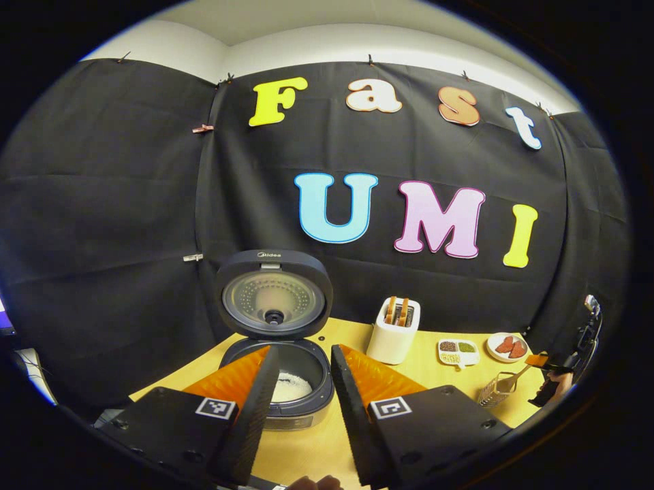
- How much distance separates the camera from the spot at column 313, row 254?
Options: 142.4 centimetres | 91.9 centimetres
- 91.9 centimetres
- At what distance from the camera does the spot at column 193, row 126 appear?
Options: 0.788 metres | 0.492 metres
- 0.788 metres
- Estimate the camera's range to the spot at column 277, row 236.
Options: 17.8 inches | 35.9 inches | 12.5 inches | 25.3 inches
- 35.9 inches
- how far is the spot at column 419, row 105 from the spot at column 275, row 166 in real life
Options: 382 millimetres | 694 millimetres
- 694 millimetres
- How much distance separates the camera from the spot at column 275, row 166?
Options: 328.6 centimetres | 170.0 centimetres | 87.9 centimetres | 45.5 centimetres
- 87.9 centimetres
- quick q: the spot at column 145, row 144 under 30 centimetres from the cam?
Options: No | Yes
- No
